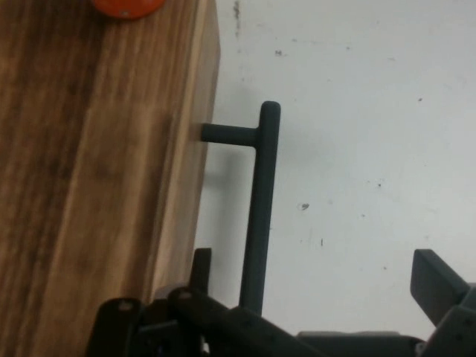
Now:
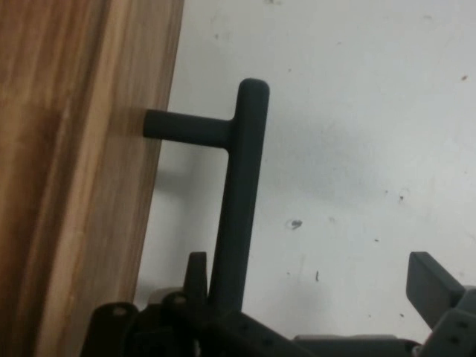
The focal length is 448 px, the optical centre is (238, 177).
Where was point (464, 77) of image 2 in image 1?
[420, 100]
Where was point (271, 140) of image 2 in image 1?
[284, 148]
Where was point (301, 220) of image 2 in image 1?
[308, 203]
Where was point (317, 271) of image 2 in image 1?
[321, 239]
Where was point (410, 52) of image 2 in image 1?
[380, 84]
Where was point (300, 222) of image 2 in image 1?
[307, 205]
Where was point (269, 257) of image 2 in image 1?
[286, 230]
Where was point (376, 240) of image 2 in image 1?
[364, 215]
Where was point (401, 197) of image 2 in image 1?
[379, 185]
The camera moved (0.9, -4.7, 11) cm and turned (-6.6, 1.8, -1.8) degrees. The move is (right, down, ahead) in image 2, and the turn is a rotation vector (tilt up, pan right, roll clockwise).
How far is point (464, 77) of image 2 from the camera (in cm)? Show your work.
Same point in image 1: (420, 100)
Lens distortion: small
Corrected for the turn = (420, 100) rotated by (6.6, -1.8, 1.8) degrees = (411, 53)
Shift in x = 411 − 464 = -53 px
Pixels from centre = 411 − 238 = 173 px
Depth = (focal length × move right − pixels from centre × move ahead) / shift = (448 × 0.9 − 173 × 11) / (-53) = (403.2 − 1903) / (-53) = -1499.8 / (-53) = 28.3 cm
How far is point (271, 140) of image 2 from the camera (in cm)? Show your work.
Same point in image 1: (284, 148)
Lens distortion: small
Corrected for the turn = (284, 148) rotated by (6.6, -1.8, 1.8) degrees = (272, 97)
Shift in y = 97 − 140 = -43 px
Pixels from centre = 97 − 177 = -80 px
Depth = (focal length × move down − pixels from centre × move ahead) / shift = (448 × (-4.7) − (-80) × 11) / (-43) = (-2105.6 − (-880)) / (-43) = -1225.6 / (-43) = 28.5 cm
